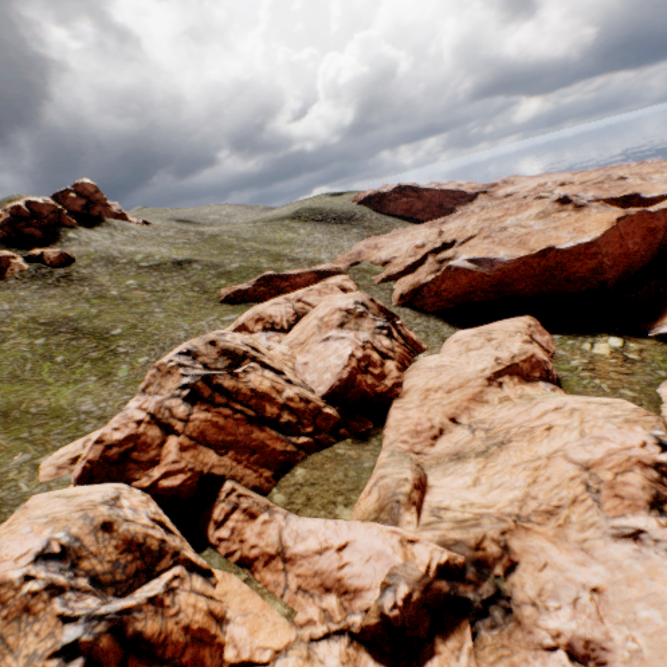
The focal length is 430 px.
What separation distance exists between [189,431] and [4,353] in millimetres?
27377

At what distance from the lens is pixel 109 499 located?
1979 centimetres

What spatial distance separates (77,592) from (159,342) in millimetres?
30358

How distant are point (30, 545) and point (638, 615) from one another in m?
24.3

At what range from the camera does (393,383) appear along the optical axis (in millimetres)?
34845

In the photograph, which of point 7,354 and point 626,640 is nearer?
point 626,640

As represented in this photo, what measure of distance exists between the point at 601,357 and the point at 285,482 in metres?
32.6

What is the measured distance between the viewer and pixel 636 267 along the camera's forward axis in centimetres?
5470

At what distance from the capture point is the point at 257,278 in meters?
56.4

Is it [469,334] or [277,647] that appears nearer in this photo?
[277,647]

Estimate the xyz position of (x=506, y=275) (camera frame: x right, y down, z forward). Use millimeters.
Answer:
(19868, -6472, 50207)

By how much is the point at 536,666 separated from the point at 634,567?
18.9 feet

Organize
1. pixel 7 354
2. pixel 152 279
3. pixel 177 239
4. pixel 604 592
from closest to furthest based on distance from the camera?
pixel 604 592 < pixel 7 354 < pixel 152 279 < pixel 177 239

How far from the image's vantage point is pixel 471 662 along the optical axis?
16921mm

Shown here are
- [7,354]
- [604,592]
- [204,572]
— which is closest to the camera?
[604,592]

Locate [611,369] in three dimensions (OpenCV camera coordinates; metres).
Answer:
(25.13, 3.38, 39.02)

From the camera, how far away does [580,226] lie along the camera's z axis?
5270cm

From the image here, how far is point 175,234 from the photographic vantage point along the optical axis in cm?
7716

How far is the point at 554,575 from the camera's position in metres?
18.6

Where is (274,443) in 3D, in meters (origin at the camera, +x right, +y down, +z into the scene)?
(-3.95, 7.40, 28.16)

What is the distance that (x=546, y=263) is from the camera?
50.3 meters

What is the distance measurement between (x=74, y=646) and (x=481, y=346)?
112ft

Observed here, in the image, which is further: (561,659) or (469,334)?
(469,334)
